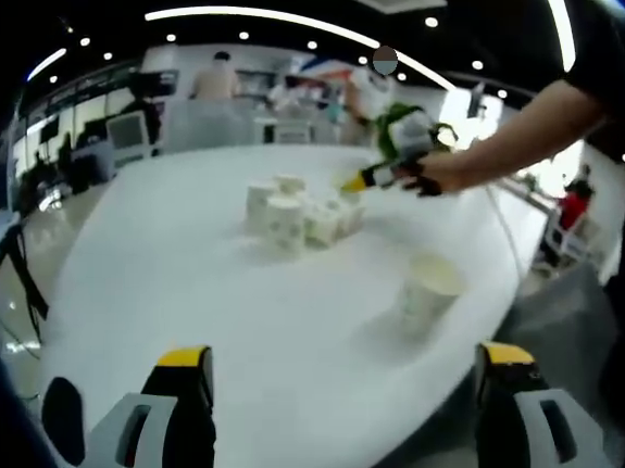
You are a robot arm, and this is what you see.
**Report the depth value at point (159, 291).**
Its depth is about 9.8 inches.

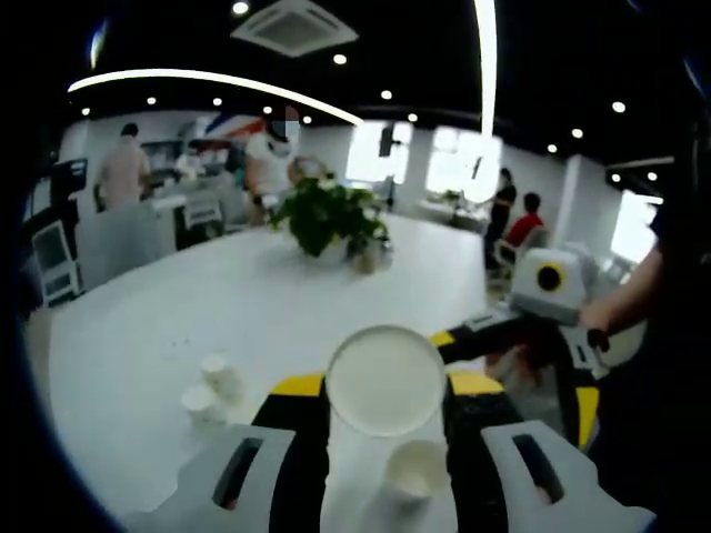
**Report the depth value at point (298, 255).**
Its depth is about 35.3 inches.

